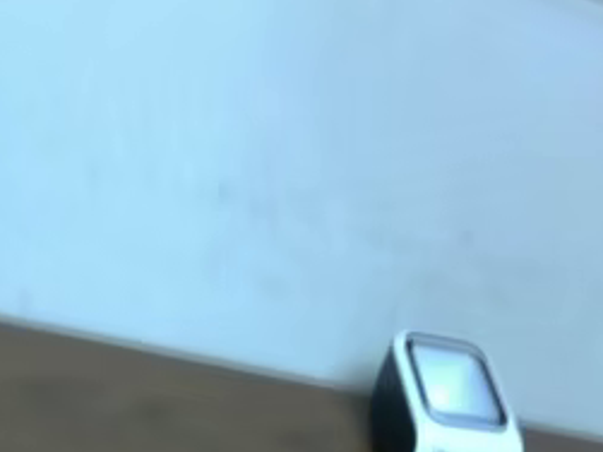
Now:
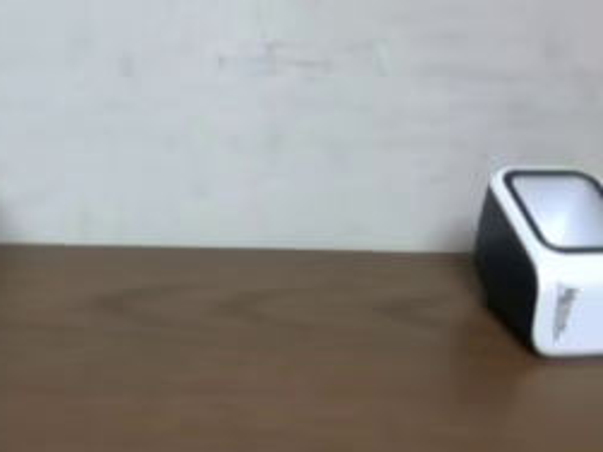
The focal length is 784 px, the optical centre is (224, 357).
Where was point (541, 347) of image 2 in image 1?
out of view
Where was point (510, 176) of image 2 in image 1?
[411, 343]
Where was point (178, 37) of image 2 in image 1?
[147, 160]
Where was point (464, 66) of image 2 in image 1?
[388, 238]
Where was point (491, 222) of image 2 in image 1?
[388, 375]
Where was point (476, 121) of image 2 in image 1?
[391, 286]
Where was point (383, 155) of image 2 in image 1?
[306, 297]
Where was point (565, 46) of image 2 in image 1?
[474, 240]
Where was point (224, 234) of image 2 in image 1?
[152, 338]
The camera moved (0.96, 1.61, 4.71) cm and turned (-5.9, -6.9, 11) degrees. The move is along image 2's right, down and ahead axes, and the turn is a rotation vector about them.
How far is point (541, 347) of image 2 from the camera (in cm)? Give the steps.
Same point in image 1: out of view, so can't triangulate
Depth ≈ 48.9 cm
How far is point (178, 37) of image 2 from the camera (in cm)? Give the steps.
Same point in image 1: (147, 160)
Lens distortion: small
Without the rotation = (147, 160) rotated by (5.9, 6.9, -11) degrees = (195, 84)
Disparity in y = 84 - 37 = 47 px
Pixels from centre = 84 - 357 = -273 px
Depth = (focal length * move down - pixels from centre * move ahead) / disparity = (784 * 1.61 - (-273) * 4.71) / 47 = (1262.24 - (-1285.83)) / 47 = 2548.07 / 47 = 54.2 cm
